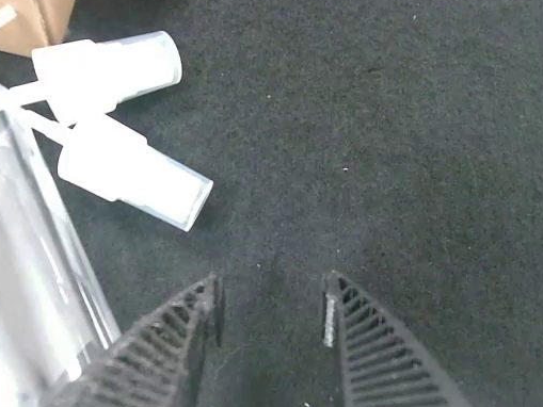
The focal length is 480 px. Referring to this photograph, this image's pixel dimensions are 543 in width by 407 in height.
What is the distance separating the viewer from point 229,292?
0.160 meters

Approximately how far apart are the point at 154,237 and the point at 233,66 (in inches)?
2.79

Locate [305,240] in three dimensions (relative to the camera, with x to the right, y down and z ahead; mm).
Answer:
(12, 13, 172)

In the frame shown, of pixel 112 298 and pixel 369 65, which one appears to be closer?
pixel 112 298

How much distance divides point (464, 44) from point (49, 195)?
17.6cm

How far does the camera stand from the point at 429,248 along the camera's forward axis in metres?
0.181

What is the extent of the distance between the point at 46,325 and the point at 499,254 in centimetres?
16.2

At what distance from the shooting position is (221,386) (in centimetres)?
15.2

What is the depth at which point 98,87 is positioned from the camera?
0.156m

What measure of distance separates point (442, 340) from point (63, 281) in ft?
0.425

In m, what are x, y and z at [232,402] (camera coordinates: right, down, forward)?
(-0.013, 0.063, 0.152)

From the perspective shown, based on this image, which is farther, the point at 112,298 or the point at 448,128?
the point at 448,128

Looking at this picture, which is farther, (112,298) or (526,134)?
(526,134)

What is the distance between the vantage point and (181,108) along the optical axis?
0.570ft

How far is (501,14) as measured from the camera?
22.0 cm

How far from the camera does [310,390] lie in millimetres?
158

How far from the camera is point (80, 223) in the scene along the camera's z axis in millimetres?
155

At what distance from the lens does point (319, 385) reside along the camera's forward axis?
0.523ft

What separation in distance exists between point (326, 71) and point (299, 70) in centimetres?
1.1

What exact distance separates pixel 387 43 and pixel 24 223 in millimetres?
152

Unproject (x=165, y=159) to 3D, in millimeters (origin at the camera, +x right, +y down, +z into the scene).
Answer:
(-34, -14, 154)
